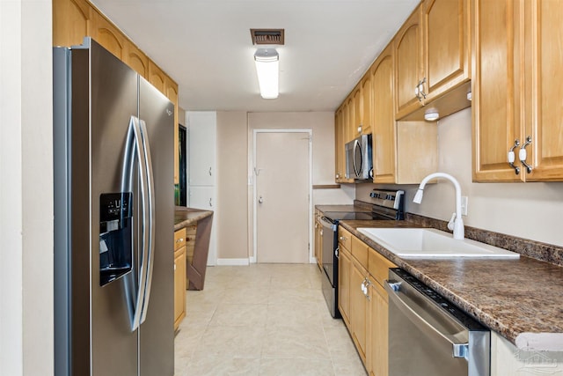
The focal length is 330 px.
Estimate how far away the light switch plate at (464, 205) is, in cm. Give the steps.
Endpoints: (464, 196), (464, 215)
Real span ≈ 11.7 cm
Apparent span = 215 - 196 = 19 px
Distance from the camera = focal length · real span / apparent span = 330 · 11.7 / 19 = 203.2 cm
